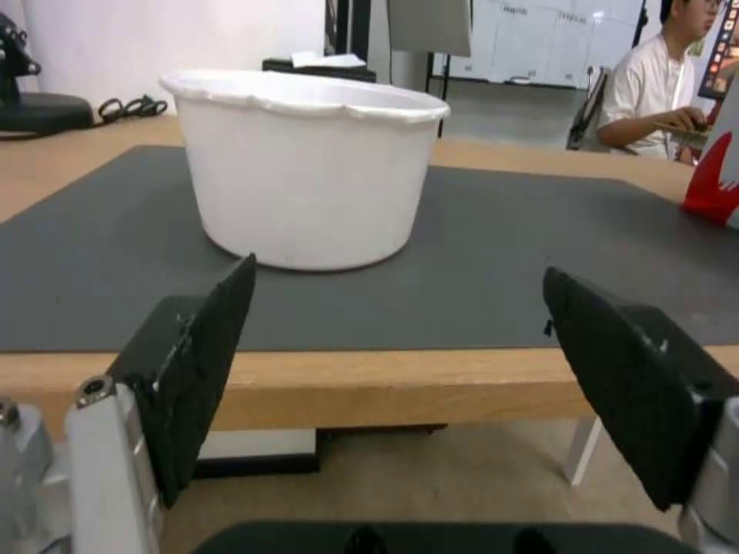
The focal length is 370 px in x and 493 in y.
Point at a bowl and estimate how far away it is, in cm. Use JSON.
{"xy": [303, 165], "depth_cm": 24.6}
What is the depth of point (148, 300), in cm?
24.5
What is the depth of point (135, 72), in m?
0.720
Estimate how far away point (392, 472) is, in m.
1.146
